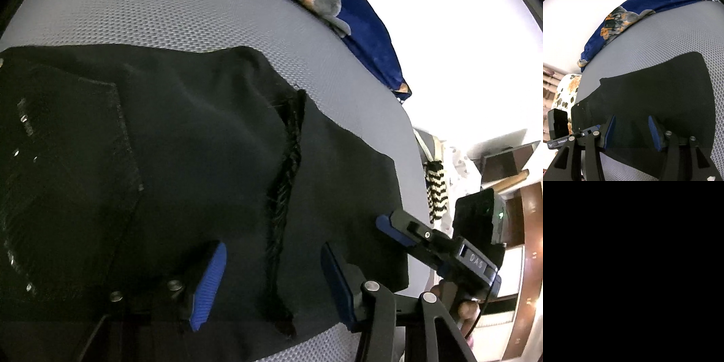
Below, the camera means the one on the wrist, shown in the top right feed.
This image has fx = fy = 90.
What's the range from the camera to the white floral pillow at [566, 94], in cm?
~58.3 cm
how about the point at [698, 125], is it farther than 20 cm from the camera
no
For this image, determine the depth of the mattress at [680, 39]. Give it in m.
~0.149 m
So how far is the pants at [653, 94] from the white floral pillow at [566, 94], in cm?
~75.2 cm
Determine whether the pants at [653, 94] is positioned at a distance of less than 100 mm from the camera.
no
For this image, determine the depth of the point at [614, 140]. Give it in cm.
~16.7 cm
